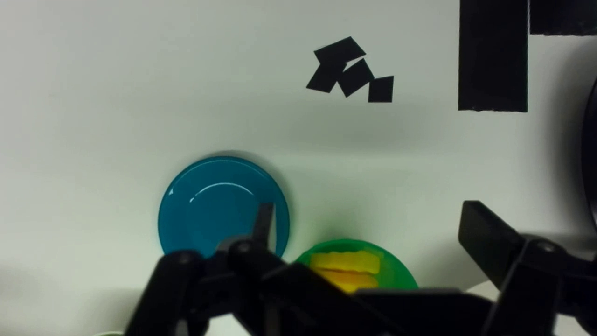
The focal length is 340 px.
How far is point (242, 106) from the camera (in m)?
0.26
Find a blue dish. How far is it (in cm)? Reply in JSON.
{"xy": [216, 192], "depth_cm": 25.7}
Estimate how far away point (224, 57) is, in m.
0.26
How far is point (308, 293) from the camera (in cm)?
8.6
